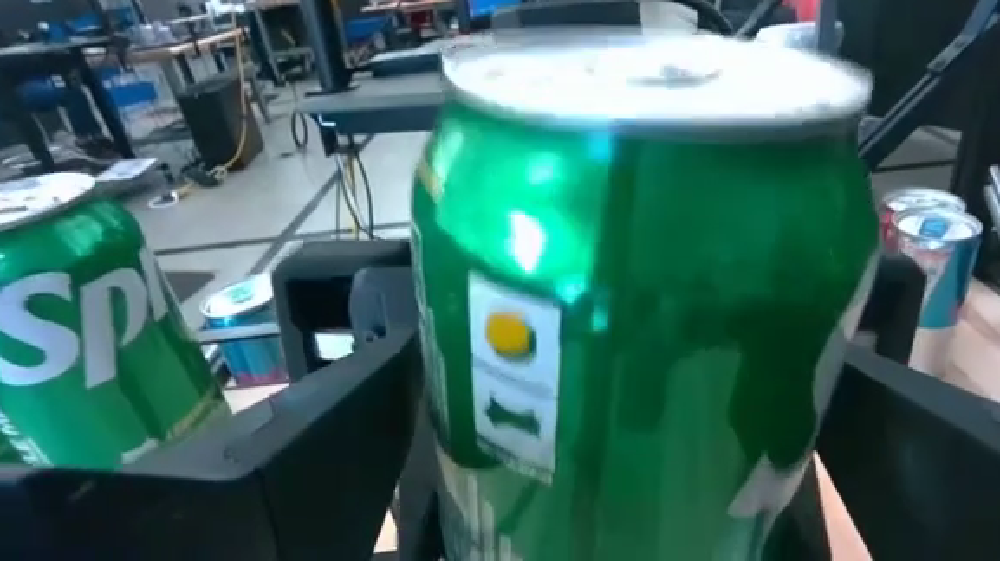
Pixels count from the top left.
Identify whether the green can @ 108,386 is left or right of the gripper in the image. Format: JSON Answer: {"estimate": "left"}
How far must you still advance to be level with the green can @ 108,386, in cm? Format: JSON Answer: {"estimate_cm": 6.6}
